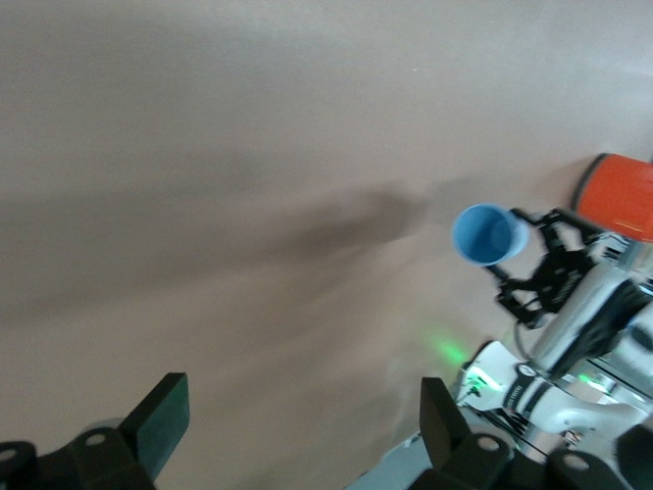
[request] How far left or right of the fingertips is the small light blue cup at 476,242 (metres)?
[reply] right 0.203 metres
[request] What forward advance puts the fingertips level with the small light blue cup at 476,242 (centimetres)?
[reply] 36.0 centimetres
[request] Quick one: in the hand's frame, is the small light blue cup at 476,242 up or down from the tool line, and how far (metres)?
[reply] up 0.040 metres
